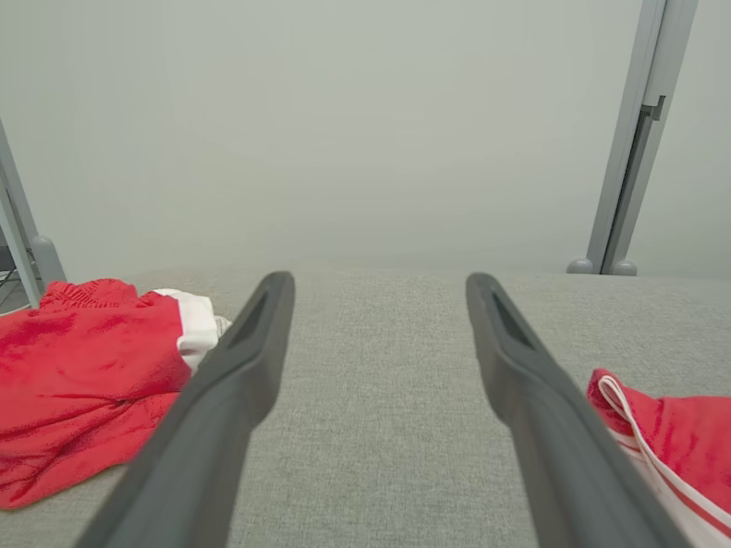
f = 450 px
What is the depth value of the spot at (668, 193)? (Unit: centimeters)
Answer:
66.0cm
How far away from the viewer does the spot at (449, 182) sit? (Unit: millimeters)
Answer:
699mm
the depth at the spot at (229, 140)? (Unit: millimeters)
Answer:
716mm
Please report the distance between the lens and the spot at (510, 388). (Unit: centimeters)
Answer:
7.6cm
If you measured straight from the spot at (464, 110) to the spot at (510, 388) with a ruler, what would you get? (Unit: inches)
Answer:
24.9in
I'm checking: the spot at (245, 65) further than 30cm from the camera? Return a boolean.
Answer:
True
